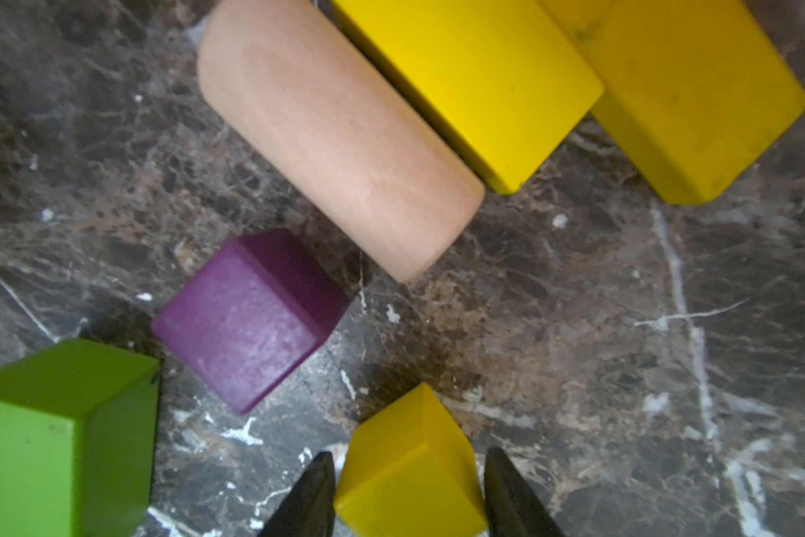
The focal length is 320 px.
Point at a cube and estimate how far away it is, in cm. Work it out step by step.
Position in the image: (259, 307)
Edges: (205, 265), (301, 362)
Size in pixels = √((301 - 205)² + (362 - 265)²) = 136 px
Real size ≈ 2.8 cm
Distance from the camera = focal length × real size / size in pixels = 320 × 2.8 / 136 = 6.6 cm
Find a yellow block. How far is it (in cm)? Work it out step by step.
Position in the image: (408, 500)
Edges: (349, 526), (470, 445)
Size in pixels = √((470 - 349)² + (526 - 445)²) = 146 px
Real size ≈ 4.0 cm
Distance from the camera = focal length × real size / size in pixels = 320 × 4.0 / 146 = 8.8 cm
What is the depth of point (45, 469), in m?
0.08
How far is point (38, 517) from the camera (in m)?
0.08
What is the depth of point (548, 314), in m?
0.10
